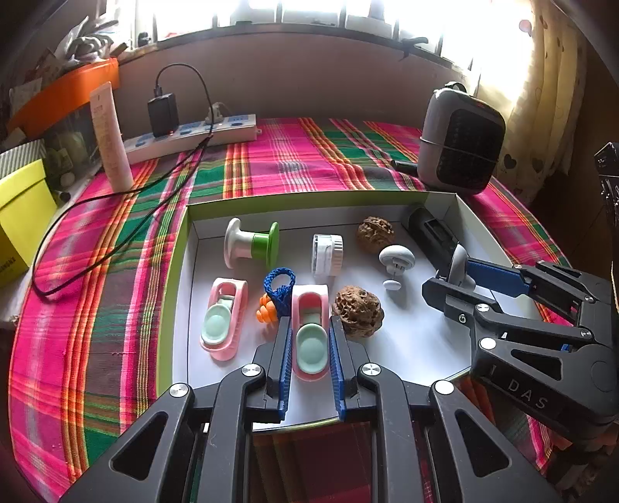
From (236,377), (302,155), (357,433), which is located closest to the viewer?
(236,377)

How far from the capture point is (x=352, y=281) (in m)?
0.164

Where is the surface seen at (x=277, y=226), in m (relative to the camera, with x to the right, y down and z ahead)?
(-0.021, -0.023, 0.151)

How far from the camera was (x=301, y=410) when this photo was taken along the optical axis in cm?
10.8

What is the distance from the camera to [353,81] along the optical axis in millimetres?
424

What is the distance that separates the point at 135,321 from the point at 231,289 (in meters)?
0.081

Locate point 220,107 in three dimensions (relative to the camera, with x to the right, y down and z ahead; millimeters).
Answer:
(-157, -275, 335)

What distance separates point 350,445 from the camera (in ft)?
0.317

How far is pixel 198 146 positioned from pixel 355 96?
391 mm

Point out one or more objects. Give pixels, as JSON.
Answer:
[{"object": "white tray", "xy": [476, 217]}]

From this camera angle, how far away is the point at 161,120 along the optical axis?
270 mm

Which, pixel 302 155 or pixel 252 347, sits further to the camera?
pixel 302 155

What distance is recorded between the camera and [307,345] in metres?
0.104

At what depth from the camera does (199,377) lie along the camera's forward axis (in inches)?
4.41

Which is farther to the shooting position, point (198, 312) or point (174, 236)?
point (174, 236)

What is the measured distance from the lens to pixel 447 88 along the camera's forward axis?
0.182 metres

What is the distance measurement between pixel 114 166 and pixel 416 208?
0.339m

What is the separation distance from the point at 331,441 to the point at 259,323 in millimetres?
81
